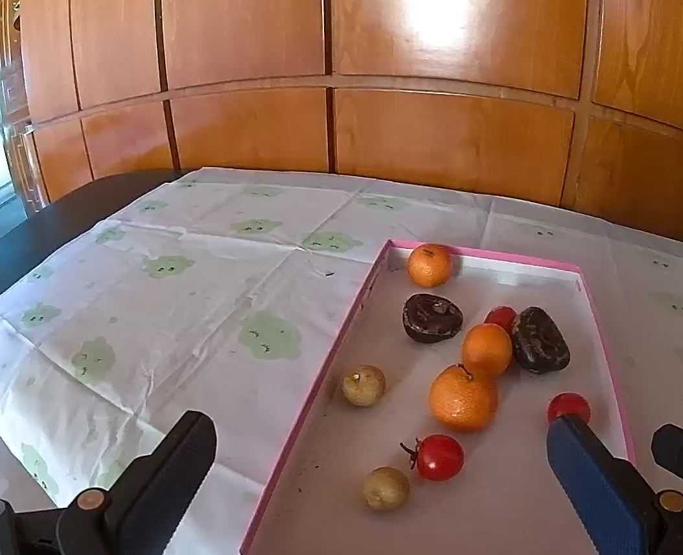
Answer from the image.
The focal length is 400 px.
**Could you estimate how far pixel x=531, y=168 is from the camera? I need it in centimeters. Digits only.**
52.2

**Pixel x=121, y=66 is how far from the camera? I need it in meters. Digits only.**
0.712

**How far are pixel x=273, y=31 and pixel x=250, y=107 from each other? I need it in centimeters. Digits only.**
14.5

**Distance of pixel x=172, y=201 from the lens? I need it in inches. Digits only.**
23.7

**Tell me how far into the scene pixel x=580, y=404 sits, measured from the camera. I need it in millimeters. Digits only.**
202

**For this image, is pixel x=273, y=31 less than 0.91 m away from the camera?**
yes

